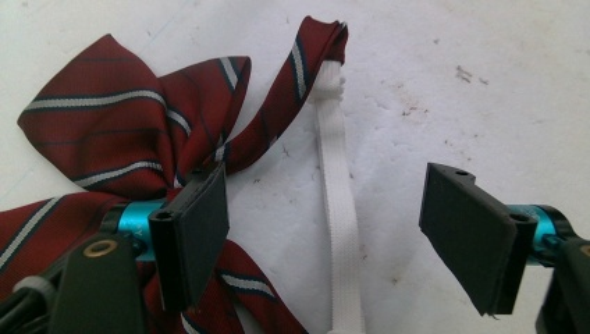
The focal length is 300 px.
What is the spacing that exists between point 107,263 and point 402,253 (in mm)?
107

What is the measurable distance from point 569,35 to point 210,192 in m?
0.184

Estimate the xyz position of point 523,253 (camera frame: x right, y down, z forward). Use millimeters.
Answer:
(50, 19, 65)

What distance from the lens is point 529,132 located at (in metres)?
0.136

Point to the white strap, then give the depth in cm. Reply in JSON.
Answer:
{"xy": [338, 202], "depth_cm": 12.7}

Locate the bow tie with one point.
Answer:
(105,139)

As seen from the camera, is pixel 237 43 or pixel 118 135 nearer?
pixel 118 135

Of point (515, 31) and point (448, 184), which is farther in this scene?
point (515, 31)

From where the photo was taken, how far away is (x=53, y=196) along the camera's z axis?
0.135 meters

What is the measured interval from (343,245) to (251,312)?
0.141 ft

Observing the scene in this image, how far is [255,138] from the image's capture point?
122 mm

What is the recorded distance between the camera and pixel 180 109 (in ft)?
0.450

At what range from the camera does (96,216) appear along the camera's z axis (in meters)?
0.124

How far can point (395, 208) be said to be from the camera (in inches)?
5.11

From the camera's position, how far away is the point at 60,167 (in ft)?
0.432

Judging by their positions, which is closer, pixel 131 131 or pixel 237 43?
pixel 131 131

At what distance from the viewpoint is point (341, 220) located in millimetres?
124

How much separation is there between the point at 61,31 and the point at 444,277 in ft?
0.715

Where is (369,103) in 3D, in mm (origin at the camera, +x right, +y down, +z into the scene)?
(35, -30, 141)
